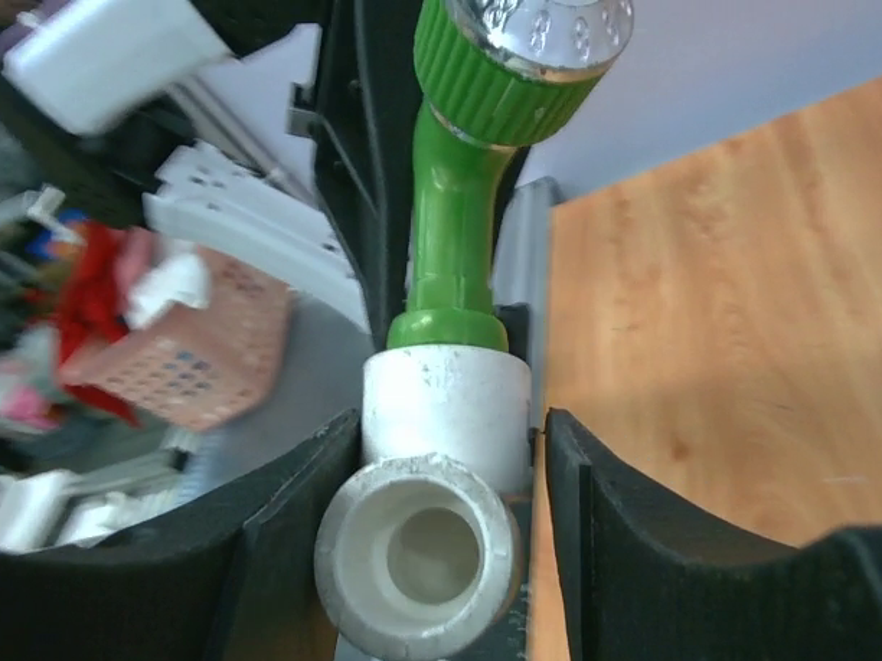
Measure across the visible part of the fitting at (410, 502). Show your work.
Actual span ≈ 3.2 cm
Endpoints: (337, 495), (510, 512)
Span in pixels = √((510 - 337)² + (512 - 495)²) = 174 px
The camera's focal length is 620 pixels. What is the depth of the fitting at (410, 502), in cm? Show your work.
Depth = focal length · actual span / span in pixels = 620 · 3.2 / 174 = 11.4 cm
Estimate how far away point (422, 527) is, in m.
0.120
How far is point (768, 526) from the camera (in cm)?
38.2
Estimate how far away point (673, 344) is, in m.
0.505
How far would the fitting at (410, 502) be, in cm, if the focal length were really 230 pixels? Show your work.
Depth = focal length · actual span / span in pixels = 230 · 3.2 / 174 = 4.2 cm
